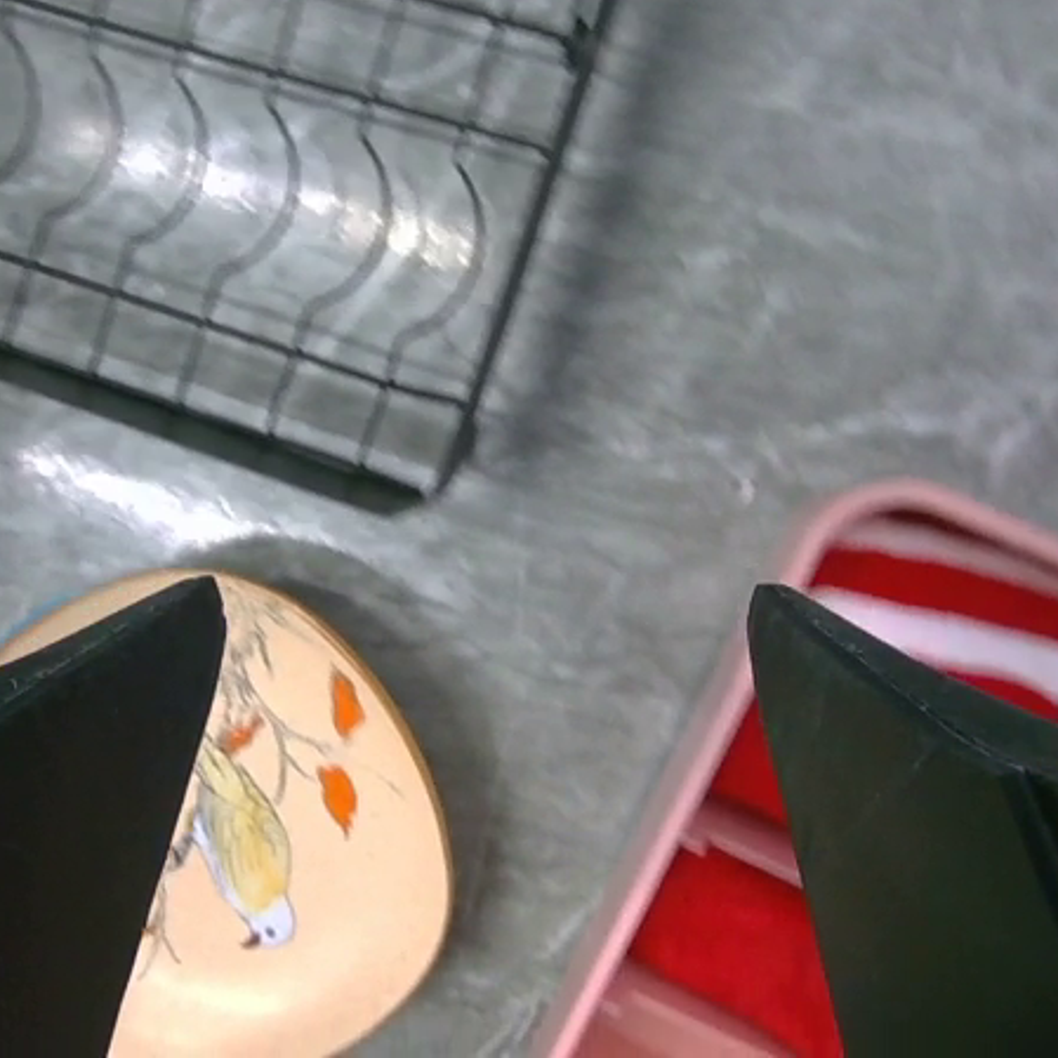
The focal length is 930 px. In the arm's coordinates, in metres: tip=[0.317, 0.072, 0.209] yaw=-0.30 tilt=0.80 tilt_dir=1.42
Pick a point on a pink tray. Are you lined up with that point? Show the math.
Pink tray: at (613, 1009)
Going straight down, the gripper lands at: (583, 489)
Error right in the picture ≈ 0.017 m
Error up in the picture ≈ -0.153 m
Picture right, in the arm's axes = (cos(yaw), sin(yaw)) = (cos(-0.30), sin(-0.30)) = (0.955, -0.296)
Picture up, in the arm's axes = (-sin(yaw), cos(yaw)) = (0.296, 0.955)
Move = error right · picture right + error up · picture up = 0.017 · (0.955, -0.296) + (-0.153) · (0.296, 0.955) = (-0.029, -0.151) m
New position = tip + move = (0.317, 0.072) + (-0.029, -0.151) = (0.288, -0.079) m
Distance to move = √((-0.029)² + (-0.151)²) = 0.154 m
Lined up (within 0.02 m)? 0.154 ≥ 0.02, so no
